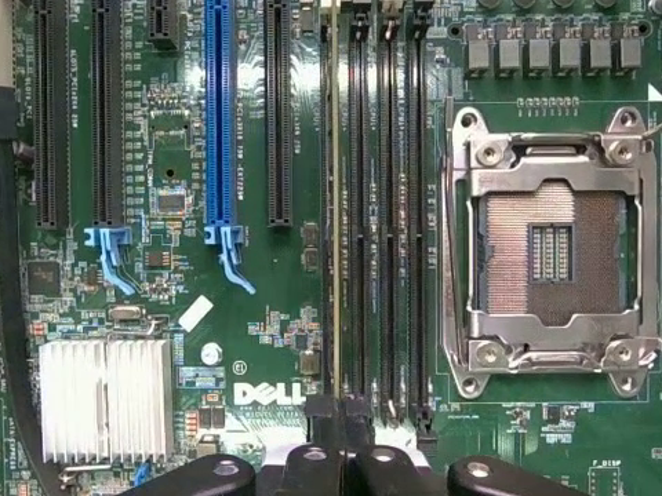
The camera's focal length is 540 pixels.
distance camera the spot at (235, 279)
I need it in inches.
7.0 inches.
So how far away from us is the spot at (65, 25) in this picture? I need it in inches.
7.4 inches.
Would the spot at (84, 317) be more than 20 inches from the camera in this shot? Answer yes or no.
No.
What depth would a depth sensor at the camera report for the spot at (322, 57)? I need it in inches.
7.5 inches.
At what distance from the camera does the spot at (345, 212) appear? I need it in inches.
7.6 inches.
